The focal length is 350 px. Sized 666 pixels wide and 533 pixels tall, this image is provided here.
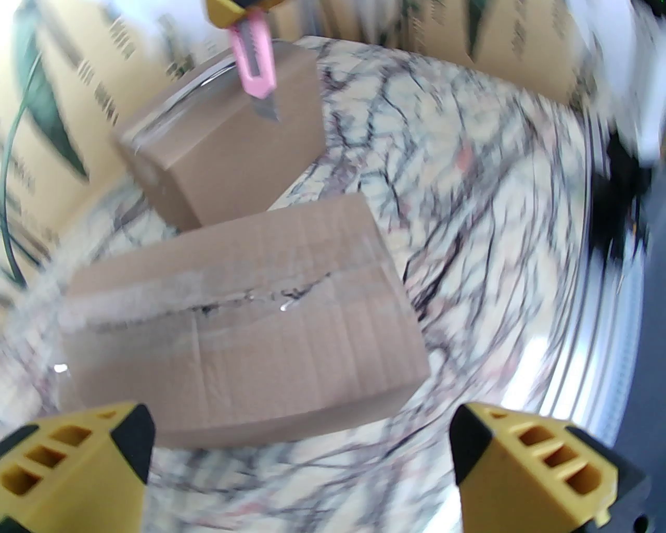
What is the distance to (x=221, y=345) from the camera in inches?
6.99

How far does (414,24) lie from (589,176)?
0.51 m

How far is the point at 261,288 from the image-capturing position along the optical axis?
0.19 metres

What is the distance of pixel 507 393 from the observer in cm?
28.0

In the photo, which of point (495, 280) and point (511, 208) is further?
point (511, 208)

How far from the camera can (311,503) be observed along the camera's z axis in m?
0.26

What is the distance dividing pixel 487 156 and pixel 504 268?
193 millimetres

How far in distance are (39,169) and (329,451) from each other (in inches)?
22.70

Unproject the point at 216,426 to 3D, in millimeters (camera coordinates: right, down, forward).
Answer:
(-44, 87, 158)

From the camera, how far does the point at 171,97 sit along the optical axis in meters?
0.33

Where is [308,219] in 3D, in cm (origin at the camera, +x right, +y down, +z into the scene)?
(0.4, -2.2, 21.6)

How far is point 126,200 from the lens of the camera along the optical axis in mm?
513

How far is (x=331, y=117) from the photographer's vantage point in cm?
53.9

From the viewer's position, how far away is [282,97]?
13.88 inches

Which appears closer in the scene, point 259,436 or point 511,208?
point 259,436

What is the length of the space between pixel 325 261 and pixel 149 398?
12.7cm

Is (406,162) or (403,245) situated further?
(406,162)
